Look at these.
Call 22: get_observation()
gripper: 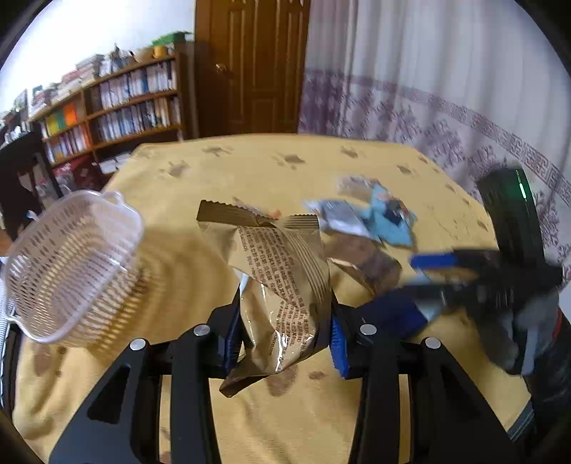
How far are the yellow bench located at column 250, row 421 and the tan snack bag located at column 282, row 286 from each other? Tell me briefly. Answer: That's roughly 12.7 cm.
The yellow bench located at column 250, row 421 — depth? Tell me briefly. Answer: It's roughly 11.9 cm from the lens.
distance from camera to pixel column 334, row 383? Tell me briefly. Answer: That's 14.6 cm.
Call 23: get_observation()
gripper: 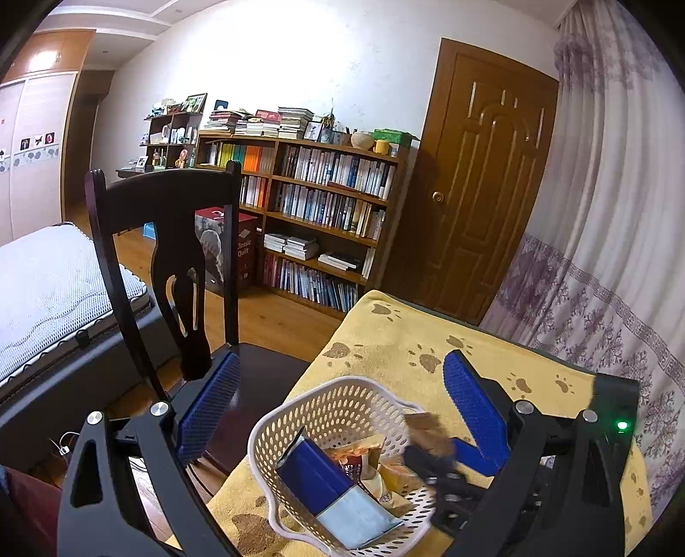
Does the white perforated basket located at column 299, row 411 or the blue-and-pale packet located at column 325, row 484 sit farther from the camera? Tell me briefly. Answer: My answer is the white perforated basket.
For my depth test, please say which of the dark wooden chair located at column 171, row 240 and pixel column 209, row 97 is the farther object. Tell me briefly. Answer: Pixel column 209, row 97 sits farther back.
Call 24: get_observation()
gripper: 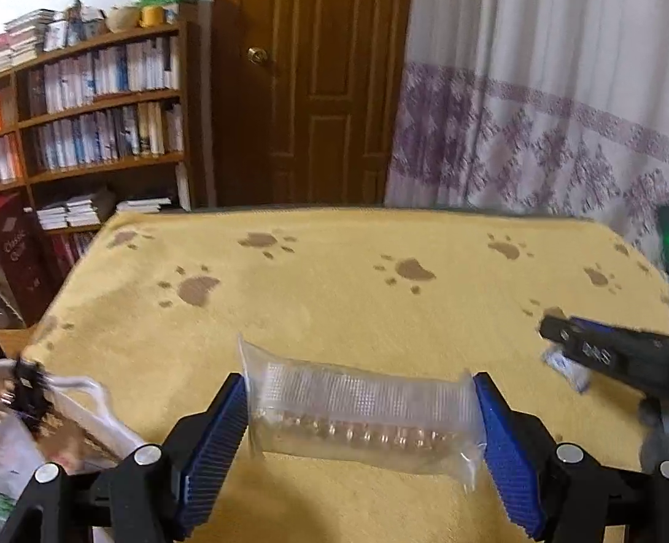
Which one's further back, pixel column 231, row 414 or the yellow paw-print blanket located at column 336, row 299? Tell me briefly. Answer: The yellow paw-print blanket located at column 336, row 299 lies farther out.
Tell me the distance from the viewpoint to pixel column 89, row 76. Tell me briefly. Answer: 113.8 cm from the camera.
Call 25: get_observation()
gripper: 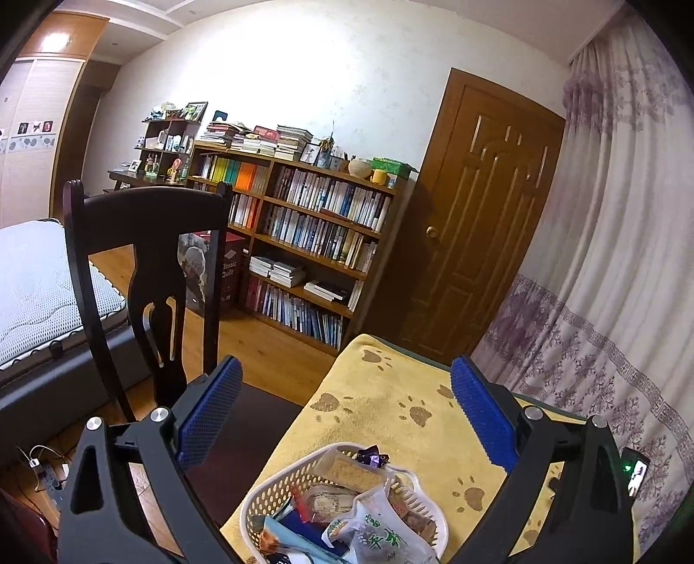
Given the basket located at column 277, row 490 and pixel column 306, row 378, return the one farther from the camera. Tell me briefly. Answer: Looks like pixel column 306, row 378.
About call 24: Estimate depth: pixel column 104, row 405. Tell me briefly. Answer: Somewhere near 15.5 cm.
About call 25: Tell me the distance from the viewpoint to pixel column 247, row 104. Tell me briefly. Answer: 171.8 cm or so.
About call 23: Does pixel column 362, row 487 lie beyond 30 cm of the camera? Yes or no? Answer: no
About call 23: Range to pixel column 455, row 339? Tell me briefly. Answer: Roughly 50.0 cm.
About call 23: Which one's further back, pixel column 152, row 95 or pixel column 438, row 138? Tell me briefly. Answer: Pixel column 152, row 95, I'd say.
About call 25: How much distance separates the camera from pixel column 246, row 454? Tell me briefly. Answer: Looks like 50.2 cm.
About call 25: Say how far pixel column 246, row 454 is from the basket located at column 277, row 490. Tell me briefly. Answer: Approximately 44.5 cm.
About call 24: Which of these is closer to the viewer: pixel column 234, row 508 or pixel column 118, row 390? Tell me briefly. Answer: That would be pixel column 234, row 508.
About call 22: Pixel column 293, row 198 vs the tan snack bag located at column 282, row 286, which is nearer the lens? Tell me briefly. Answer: Should be the tan snack bag located at column 282, row 286.
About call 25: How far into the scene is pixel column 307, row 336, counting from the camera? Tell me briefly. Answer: 179.4 cm, roughly.
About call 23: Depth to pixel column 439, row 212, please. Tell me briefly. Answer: I'd say 158.5 cm.
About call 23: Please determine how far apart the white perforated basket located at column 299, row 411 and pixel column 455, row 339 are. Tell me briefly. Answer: Somewhere around 39.4 cm.
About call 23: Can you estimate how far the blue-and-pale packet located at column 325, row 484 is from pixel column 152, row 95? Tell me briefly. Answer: Somewhere around 384.6 cm.
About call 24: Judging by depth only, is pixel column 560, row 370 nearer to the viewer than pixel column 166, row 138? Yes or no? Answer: yes
